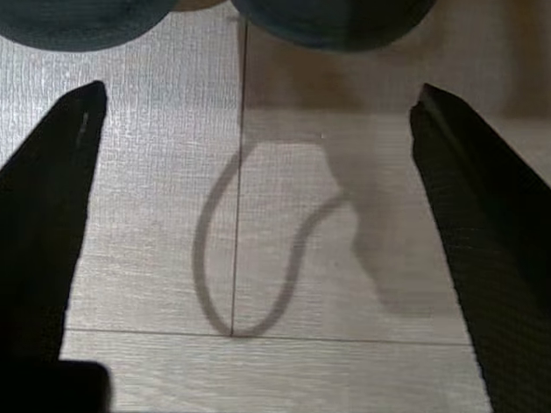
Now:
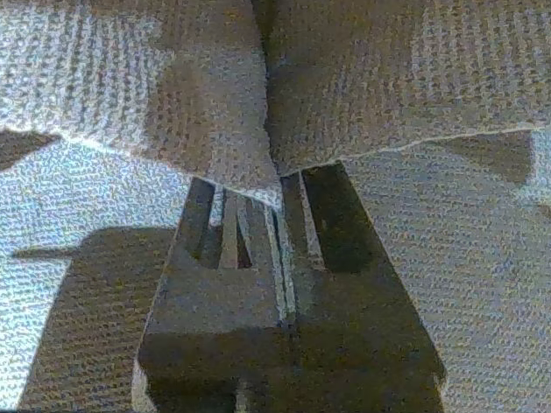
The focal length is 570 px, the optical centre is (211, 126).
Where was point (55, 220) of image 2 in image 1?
out of view
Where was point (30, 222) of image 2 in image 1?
out of view
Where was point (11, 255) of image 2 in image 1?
out of view
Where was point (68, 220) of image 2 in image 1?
out of view
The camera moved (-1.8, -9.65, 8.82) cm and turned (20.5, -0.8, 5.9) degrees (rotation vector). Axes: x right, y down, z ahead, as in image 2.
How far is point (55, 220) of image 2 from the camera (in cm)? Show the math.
In image 1: out of view, so can't triangulate
Depth ~ 14.5 cm
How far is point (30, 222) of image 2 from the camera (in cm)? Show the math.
In image 1: out of view, so can't triangulate
Depth ~ 14.5 cm
